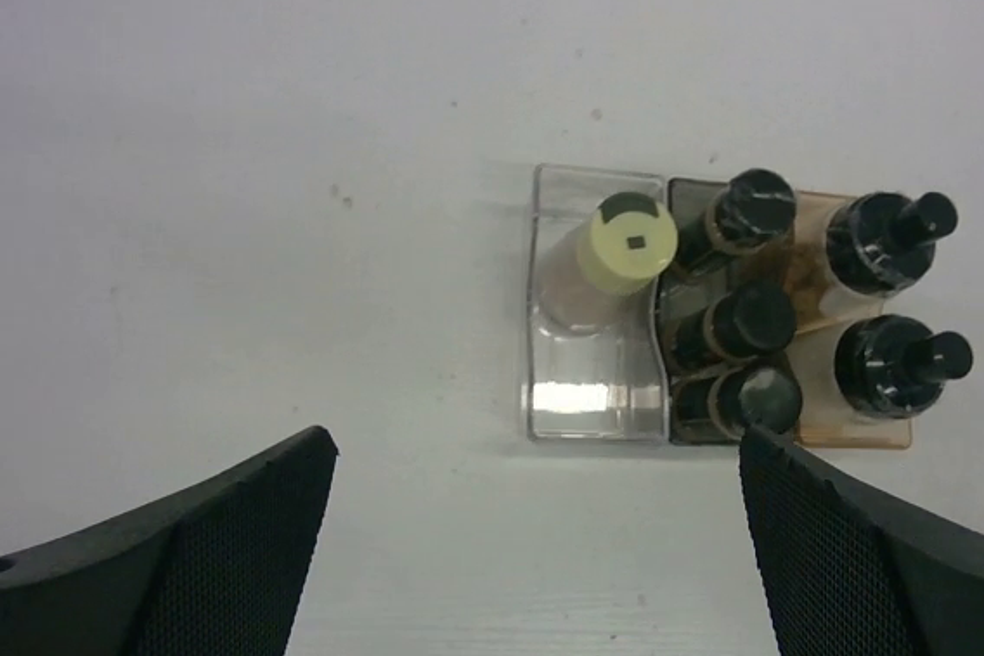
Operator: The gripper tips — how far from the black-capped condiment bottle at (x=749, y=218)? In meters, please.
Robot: About 0.26 m.
